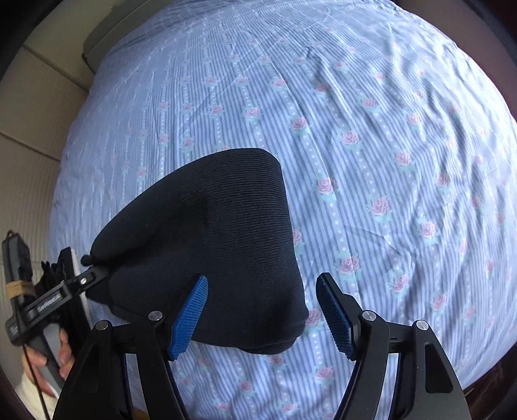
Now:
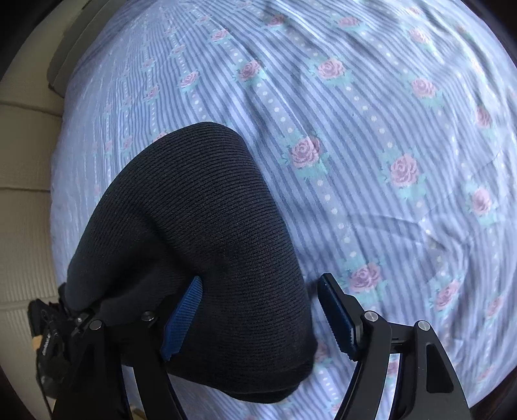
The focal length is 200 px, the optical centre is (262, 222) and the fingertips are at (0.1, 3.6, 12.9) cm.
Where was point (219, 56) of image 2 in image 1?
[277, 102]
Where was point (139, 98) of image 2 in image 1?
[202, 109]
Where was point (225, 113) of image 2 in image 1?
[278, 148]
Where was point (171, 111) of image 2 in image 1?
[236, 132]
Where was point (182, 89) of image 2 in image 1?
[247, 118]
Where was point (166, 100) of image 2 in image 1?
[231, 121]
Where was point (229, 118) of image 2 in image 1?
[281, 152]
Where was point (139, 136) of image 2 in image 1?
[203, 142]
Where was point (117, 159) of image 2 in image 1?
[175, 153]
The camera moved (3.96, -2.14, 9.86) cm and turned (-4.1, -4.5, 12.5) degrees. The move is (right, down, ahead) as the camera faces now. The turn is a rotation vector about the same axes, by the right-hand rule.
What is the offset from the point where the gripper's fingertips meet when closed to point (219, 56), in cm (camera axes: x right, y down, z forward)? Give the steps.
In image 1: (277, 102)
Lens distortion: too large to triangulate
Estimated depth ≈ 14.0 cm
Right of the camera ≈ -4.2 cm
Down from the camera ≈ -16.2 cm
From the fingertips = (right, down, depth) - fingertips = (-4.2, -16.2, 14.0) - (0.1, 3.6, 12.9) = (-4.3, -19.8, 1.1) cm
If I closed now, would that point be between the fingertips? no
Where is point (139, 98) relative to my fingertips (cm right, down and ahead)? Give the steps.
In image 1: (202, 109)
Lens distortion: too large to triangulate
Estimated depth ≈ 19.0 cm
Right of the camera ≈ -16.4 cm
Down from the camera ≈ -16.5 cm
From the fingertips = (right, down, depth) - fingertips = (-16.4, -16.5, 19.0) - (0.1, 3.6, 12.9) = (-16.5, -20.1, 6.1) cm
If I closed now, would that point be between the fingertips? no
